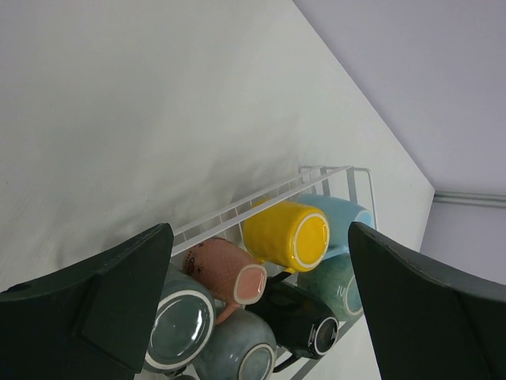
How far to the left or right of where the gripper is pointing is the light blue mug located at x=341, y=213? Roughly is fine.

Looks like 11 cm to the right.

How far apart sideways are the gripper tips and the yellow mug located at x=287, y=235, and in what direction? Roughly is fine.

Close to 3 cm to the right.

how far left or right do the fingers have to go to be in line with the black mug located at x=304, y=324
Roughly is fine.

6 cm to the right, roughly.

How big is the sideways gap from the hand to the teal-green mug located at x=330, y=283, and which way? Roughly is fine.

My estimate is 11 cm to the right.

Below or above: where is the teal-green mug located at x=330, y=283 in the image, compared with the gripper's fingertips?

The teal-green mug located at x=330, y=283 appears below the gripper's fingertips in the image.

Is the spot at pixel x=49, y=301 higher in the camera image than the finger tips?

No.

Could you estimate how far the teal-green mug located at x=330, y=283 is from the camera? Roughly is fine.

Roughly 45 cm from the viewpoint.

